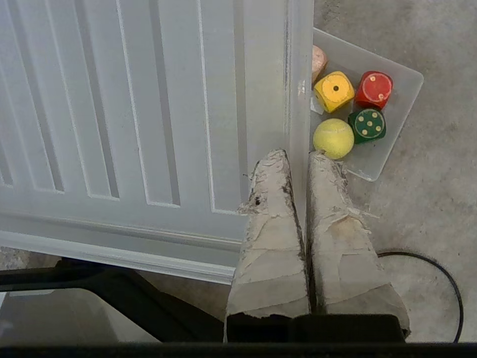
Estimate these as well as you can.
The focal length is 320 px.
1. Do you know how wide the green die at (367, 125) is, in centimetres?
5.2 centimetres wide.
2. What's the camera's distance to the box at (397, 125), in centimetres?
48.0 centimetres from the camera.
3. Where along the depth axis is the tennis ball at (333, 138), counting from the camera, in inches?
I'd estimate 19.7 inches.
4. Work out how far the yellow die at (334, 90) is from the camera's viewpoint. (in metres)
0.505 metres from the camera.
